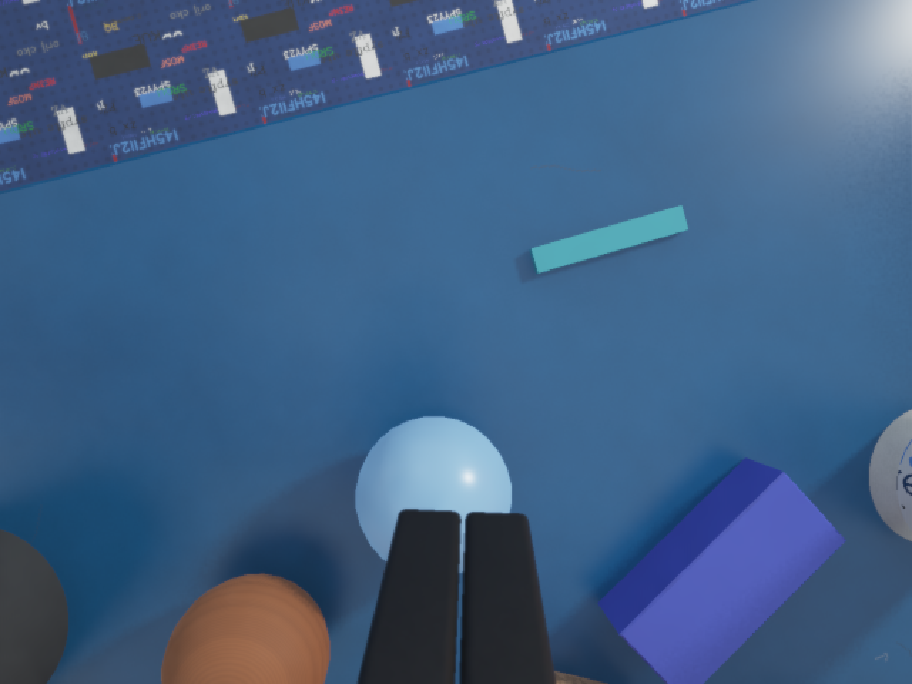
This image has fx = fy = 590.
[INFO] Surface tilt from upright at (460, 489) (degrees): 66
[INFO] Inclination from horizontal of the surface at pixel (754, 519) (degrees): 0
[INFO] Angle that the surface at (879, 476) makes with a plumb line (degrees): 0
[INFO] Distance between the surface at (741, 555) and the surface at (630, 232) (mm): 134
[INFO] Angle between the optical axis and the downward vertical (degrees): 4
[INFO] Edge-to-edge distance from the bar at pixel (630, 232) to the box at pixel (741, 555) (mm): 101
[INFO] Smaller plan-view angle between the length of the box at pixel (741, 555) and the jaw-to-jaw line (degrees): 45
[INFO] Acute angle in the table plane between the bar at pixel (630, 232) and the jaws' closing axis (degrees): 18
